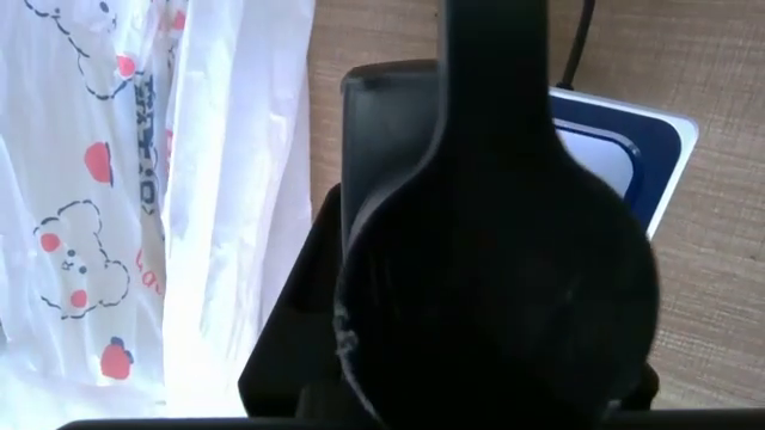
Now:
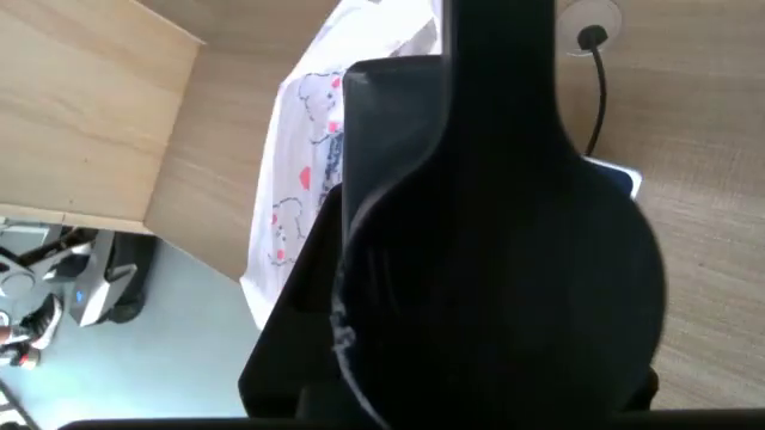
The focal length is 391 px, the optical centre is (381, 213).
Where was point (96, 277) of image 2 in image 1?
out of view
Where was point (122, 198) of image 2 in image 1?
out of view
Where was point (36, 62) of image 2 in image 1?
out of view
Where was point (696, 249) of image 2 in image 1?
[746, 231]
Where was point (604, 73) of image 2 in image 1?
out of view
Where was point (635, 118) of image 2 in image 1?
[645, 6]
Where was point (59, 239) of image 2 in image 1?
out of view
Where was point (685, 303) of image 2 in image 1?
[726, 319]
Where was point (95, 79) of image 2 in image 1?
out of view
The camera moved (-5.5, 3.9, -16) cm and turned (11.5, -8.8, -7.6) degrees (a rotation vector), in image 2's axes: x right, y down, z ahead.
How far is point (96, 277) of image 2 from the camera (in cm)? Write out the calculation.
Same point in image 1: out of view, so can't triangulate
Depth by eye: about 160.4 cm
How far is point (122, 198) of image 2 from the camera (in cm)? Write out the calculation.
Same point in image 1: out of view, so can't triangulate
Depth by eye: about 63.2 cm
